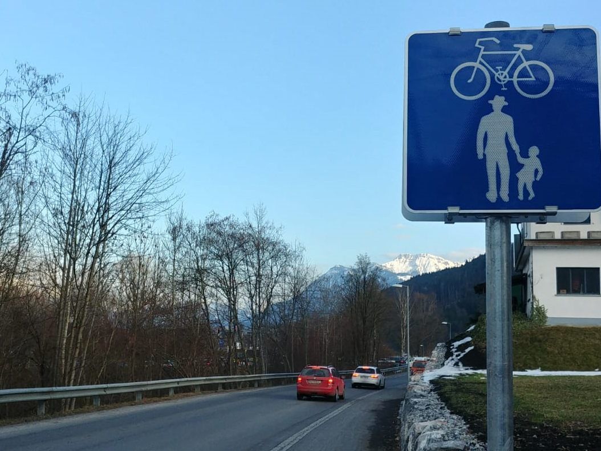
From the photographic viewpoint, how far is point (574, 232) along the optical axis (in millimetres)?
28750

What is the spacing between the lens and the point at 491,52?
2992 mm

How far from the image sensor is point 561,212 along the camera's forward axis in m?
2.81

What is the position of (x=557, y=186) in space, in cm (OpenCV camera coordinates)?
(128, -19, 283)

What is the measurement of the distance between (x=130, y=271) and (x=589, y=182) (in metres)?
39.4

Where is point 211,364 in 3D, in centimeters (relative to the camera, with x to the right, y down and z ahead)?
(-622, 966, 3962)

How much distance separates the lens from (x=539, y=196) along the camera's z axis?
2.83 m

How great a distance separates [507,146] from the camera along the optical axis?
2871 millimetres

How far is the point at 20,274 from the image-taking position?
21.5m

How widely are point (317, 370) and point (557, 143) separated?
23275 mm

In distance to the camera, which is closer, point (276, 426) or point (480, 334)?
point (276, 426)

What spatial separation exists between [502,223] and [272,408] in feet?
59.8

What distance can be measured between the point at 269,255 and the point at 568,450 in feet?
157

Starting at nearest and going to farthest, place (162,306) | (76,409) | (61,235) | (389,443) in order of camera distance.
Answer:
(389,443)
(76,409)
(61,235)
(162,306)

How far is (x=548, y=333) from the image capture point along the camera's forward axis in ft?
88.0

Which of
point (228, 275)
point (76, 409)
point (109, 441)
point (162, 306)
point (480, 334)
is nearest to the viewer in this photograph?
point (109, 441)

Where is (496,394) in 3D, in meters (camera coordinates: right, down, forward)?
(0.90, 0.78, 2.61)

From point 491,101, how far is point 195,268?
45.6 m

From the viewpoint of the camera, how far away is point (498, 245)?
2773 millimetres

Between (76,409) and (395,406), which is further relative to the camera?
(395,406)

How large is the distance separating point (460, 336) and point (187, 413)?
25068 millimetres

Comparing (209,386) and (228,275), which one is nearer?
(209,386)

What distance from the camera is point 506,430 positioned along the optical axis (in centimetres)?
256
